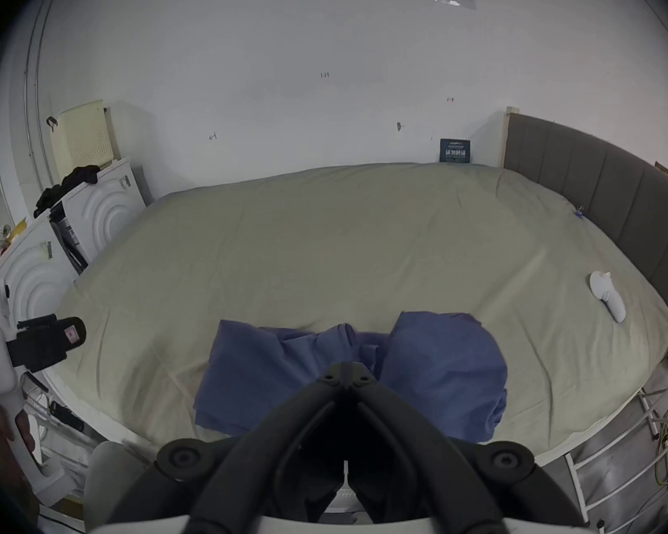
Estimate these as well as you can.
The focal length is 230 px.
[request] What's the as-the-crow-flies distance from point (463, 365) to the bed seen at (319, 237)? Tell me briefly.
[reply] It's about 41.7 centimeters.
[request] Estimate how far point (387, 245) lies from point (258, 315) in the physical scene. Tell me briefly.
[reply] approx 30.0 centimeters
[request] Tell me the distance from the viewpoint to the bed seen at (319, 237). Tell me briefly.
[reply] Looks like 55.1 centimeters.
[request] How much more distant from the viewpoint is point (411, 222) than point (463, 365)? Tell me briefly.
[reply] Depth difference is 34.1 centimeters.
